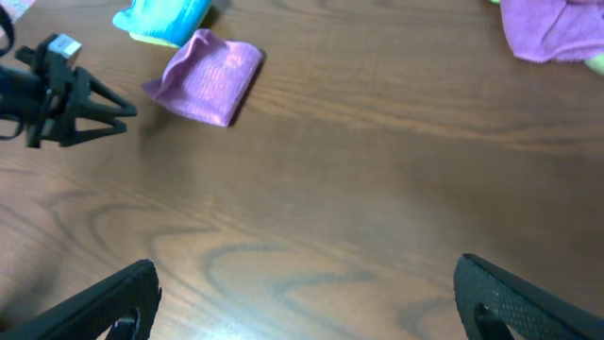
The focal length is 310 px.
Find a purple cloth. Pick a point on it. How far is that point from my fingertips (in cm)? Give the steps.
Where the fingertips would meet: pixel (298, 281), depth ≈ 9.5 cm
Purple cloth: pixel (202, 85), depth ≈ 46.1 cm
Ahead = object depth - fingertip depth = 46.1 - 9.5 = 36.6 cm
Right of the fingertips ≈ -14.6 cm
Down from the fingertips ≈ -16.0 cm
Total distance = sqrt(ahead^2 + right^2 + down^2) = sqrt(36.6^2 + (-14.6)^2 + (-16.0)^2) = 42.5 cm
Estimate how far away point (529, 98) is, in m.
0.367
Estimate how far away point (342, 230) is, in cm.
35.1
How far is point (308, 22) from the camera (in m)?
0.519
